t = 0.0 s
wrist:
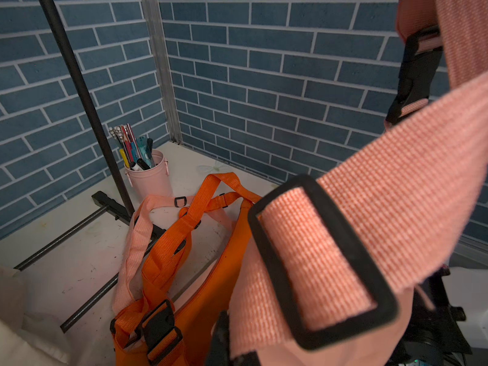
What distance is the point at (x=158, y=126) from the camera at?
76.6cm
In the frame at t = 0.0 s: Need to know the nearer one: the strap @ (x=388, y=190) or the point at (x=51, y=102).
The strap @ (x=388, y=190)
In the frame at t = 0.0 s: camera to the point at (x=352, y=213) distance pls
6.6cm
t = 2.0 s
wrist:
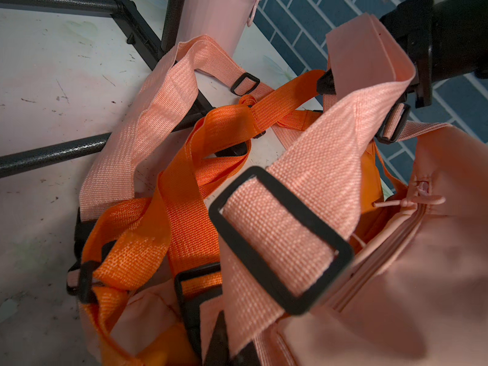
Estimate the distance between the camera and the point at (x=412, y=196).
24.5cm
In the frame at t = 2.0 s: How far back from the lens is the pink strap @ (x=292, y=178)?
6.7cm
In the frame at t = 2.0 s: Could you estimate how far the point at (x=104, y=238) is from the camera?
11.9cm
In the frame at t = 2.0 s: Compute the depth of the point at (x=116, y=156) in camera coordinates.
14.8cm
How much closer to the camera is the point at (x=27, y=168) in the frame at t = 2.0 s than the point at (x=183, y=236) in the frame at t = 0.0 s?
28.3cm
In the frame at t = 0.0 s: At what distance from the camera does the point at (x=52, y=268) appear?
37.8cm
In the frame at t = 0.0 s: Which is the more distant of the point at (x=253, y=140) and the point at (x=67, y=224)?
The point at (x=253, y=140)
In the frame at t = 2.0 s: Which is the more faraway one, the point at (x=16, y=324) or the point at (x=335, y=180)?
The point at (x=16, y=324)
